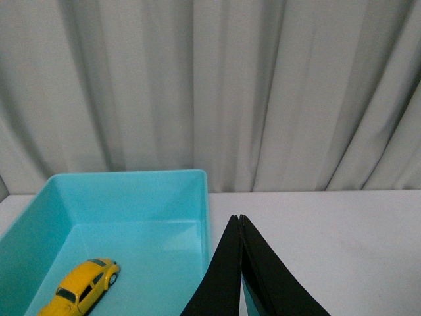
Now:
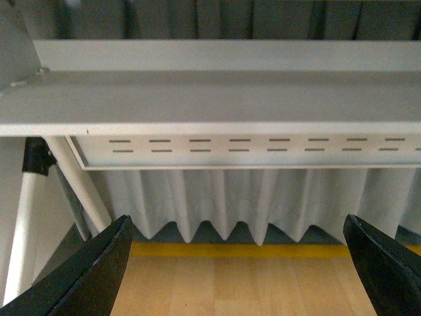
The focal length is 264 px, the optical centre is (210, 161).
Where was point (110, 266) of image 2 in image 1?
on the gripper
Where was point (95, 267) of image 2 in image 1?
on the gripper
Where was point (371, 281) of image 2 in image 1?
on the gripper
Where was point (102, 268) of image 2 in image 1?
on the gripper
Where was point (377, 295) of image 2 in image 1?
on the gripper
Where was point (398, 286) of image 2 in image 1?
on the gripper
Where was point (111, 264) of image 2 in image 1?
on the gripper
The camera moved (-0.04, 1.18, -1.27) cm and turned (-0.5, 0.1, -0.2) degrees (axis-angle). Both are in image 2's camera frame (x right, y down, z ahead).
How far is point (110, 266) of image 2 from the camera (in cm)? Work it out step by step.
In image 1: it moves with the camera, so can't triangulate
Depth by eye ~ 8.2 cm
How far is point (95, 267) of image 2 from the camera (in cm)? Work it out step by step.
In image 1: it moves with the camera, so can't triangulate
Depth by eye ~ 7.3 cm
